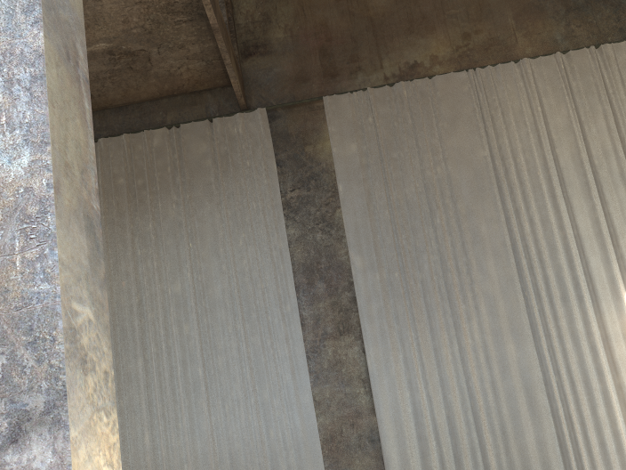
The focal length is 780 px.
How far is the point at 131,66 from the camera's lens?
1333 cm

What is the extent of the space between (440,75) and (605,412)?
20.4ft

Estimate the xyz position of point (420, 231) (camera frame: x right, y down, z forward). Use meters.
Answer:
(1.70, -0.04, 12.43)

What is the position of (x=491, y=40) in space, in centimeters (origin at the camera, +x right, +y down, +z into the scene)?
(310, -333, 1395)

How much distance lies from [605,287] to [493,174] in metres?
2.55

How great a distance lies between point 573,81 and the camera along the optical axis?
13.3 metres

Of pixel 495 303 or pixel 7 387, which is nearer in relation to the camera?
pixel 7 387

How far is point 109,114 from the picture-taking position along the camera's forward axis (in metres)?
14.2

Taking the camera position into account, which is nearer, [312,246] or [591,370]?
[591,370]

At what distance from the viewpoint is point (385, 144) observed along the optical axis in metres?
13.2

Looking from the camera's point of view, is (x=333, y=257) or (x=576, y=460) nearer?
(x=576, y=460)

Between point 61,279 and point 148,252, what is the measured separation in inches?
374

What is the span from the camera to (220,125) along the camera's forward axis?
538 inches

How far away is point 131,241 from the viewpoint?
1293 centimetres

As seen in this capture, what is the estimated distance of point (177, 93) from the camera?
14.2 m

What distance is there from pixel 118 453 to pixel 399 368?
27.3 feet

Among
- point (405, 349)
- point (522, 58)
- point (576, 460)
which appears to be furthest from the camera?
point (522, 58)

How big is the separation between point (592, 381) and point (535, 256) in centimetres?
213

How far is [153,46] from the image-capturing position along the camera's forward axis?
12988 mm

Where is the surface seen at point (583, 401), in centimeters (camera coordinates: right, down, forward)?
(398, 243, 1110)

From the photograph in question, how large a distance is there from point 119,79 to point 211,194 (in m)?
2.46

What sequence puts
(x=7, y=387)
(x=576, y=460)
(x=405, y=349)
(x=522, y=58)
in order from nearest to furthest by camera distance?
(x=7, y=387)
(x=576, y=460)
(x=405, y=349)
(x=522, y=58)

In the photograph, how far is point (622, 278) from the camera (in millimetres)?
11867
